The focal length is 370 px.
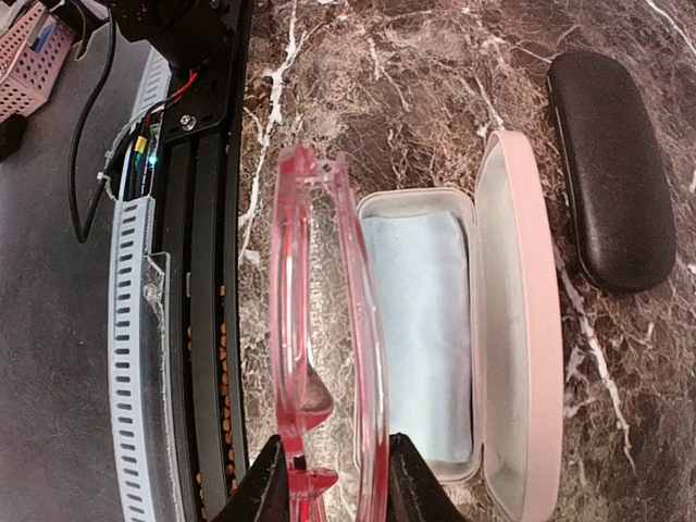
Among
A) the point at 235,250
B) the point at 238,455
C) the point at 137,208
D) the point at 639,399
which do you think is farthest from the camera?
the point at 137,208

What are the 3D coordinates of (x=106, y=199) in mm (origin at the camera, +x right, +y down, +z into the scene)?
(-214, -57, 296)

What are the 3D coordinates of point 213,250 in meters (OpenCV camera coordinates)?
(-0.088, -0.008, 0.253)

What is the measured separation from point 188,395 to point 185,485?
2.70 inches

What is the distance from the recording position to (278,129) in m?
0.262

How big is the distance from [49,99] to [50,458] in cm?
47.3

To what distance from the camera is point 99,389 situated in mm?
253

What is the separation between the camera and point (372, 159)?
0.776 feet

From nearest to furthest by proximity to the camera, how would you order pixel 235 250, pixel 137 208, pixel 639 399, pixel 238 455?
pixel 639 399
pixel 238 455
pixel 235 250
pixel 137 208

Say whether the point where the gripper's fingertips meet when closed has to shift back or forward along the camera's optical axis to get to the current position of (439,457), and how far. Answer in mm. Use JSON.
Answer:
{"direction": "forward", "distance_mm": 86}

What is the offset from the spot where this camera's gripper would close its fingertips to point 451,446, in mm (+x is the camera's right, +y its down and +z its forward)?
(61, 48, 85)

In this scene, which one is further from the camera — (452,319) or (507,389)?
(452,319)

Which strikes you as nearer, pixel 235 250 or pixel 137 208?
pixel 235 250

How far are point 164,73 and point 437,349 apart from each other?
0.352 metres

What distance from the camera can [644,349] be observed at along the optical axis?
0.164 m

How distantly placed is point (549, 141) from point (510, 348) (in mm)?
139

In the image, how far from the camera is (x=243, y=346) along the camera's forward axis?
0.760 ft

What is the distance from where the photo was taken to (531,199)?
0.413 ft

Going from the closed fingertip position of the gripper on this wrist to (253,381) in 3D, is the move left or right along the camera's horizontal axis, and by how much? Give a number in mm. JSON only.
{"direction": "left", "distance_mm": 54}

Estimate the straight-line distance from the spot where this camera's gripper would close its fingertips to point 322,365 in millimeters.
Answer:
122

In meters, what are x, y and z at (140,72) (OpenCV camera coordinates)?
(-0.215, -0.206, 0.332)

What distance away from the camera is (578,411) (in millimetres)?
169

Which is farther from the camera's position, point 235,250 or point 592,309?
point 235,250

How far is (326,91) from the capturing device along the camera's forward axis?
259 mm

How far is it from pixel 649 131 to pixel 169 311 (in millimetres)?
343

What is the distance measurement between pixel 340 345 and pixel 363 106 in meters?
0.163

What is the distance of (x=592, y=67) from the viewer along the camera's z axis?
17.8cm
